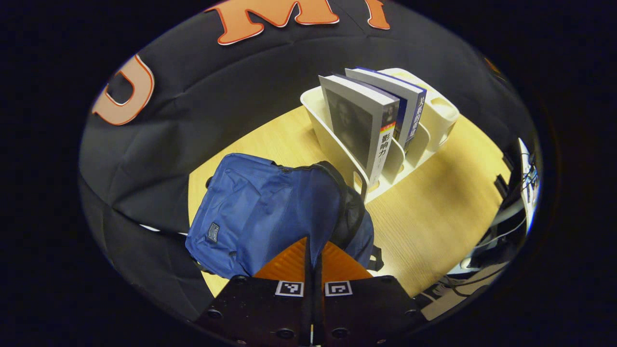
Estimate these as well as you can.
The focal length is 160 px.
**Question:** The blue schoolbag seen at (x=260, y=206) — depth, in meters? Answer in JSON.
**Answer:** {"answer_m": 0.307}

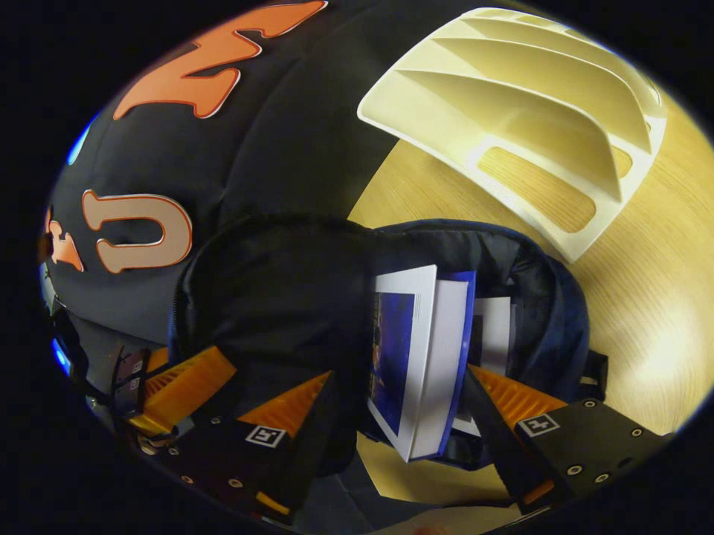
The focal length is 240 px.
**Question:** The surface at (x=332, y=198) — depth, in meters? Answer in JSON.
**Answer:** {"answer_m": 0.484}

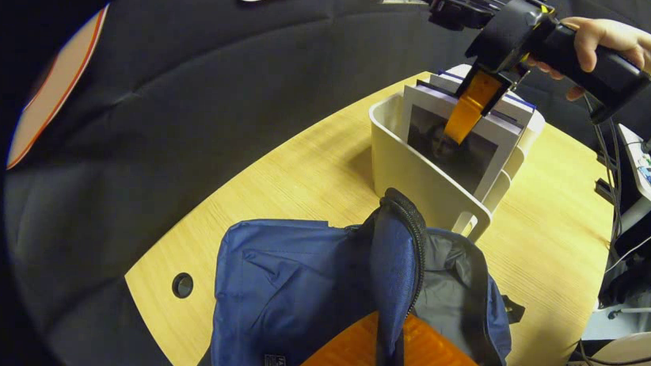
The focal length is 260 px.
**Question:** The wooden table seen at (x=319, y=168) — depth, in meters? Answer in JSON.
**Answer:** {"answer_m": 0.555}

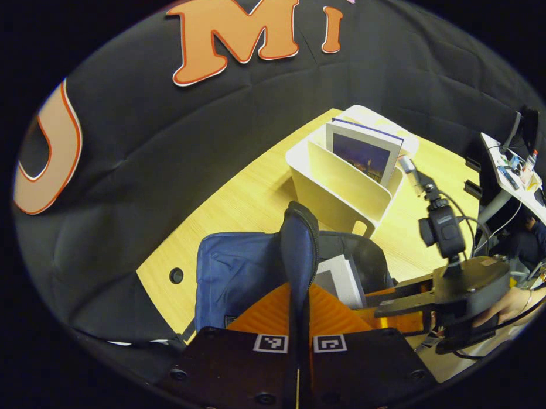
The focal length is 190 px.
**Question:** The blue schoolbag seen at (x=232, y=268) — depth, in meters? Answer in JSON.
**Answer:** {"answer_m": 0.360}

